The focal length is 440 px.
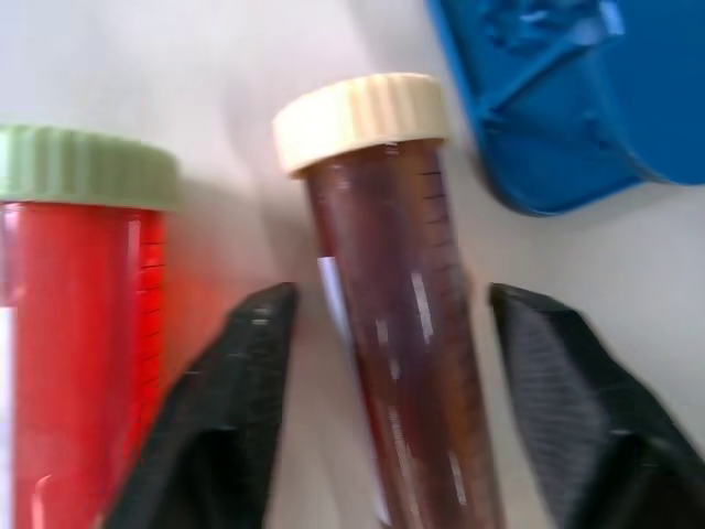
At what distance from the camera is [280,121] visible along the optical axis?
0.088 meters

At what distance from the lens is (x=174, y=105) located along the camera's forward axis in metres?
0.105

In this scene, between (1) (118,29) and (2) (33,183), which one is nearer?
(2) (33,183)

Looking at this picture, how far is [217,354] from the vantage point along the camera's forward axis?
0.076 metres

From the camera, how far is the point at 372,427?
0.312ft

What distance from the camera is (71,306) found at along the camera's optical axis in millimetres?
76

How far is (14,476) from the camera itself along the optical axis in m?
0.076

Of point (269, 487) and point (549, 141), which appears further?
point (549, 141)

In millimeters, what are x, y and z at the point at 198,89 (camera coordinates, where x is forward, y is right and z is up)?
(106, -38, 44)

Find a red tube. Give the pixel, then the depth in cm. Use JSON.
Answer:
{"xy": [76, 341], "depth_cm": 7.7}

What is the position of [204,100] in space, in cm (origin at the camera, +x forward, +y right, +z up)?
(10.6, -3.7, 4.1)

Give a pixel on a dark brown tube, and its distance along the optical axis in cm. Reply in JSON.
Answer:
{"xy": [391, 330], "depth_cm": 8.6}

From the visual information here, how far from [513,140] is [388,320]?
0.205 feet

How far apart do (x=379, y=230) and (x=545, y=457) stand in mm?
52

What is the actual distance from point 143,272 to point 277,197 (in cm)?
3.7

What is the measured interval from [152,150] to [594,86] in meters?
0.079

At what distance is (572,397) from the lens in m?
0.067

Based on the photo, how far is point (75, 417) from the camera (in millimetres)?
78
